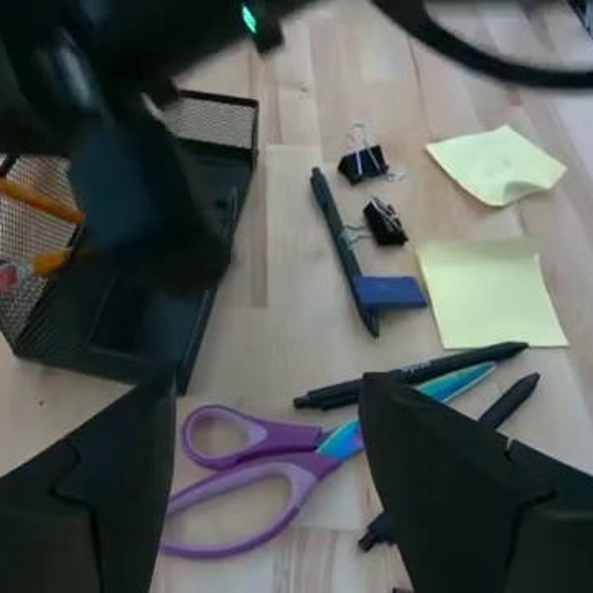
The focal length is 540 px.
Query: which way from the jaws is the blue-ended pen seen at (350, 247) in the image, right or left? Return JSON.
Result: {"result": "right"}
Query: Judging by the camera view, is the purple-handled scissors seen at (251, 470) within 30 cm of the gripper's fingertips, straight-line? Return JSON.
Result: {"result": true}
Query: Would the gripper's fingertips be short of the blue-ended pen seen at (350, 247) after a 40 cm push forward? Return JSON.
Result: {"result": false}
Query: To get to the blue-ended pen seen at (350, 247), what vertical direction in the photo does the purple-handled scissors seen at (251, 470) need to move in? Return JSON.
Result: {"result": "up"}
